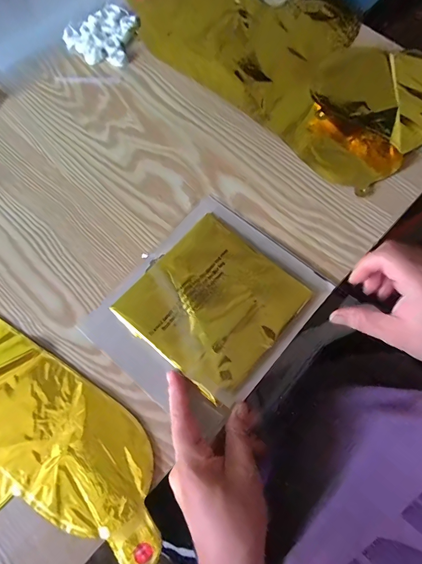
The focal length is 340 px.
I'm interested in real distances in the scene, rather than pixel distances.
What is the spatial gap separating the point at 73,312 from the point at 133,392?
0.10 meters

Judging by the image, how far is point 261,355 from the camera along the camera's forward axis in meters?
0.31

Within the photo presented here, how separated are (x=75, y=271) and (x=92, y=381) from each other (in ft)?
0.38

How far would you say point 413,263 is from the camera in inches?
11.07

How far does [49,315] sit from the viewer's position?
33.8 cm

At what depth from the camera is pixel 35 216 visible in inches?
14.73

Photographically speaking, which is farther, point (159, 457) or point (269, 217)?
point (269, 217)

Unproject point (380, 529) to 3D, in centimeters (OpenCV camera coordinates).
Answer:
(9.3, 13.5, 18.6)

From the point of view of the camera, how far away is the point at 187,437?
0.26 meters

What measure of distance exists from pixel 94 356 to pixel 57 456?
0.296ft

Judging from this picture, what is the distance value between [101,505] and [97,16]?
55.7 centimetres

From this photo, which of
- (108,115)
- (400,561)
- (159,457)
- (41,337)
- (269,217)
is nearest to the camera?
(400,561)

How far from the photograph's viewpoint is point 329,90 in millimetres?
413

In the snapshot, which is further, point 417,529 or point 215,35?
point 215,35

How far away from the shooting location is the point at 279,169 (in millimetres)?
384

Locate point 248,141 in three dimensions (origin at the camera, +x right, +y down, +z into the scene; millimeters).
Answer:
(42, -159, 396)

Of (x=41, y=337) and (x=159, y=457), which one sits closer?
(x=159, y=457)

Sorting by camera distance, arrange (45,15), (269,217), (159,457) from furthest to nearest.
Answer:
(45,15) → (269,217) → (159,457)

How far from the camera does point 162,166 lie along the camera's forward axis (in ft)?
1.27

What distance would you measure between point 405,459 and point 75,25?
1.905ft

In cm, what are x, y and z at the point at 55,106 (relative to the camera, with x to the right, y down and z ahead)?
(-18.8, -21.1, 41.8)

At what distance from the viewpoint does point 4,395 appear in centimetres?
30.9

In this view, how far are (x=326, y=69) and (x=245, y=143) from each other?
0.13m
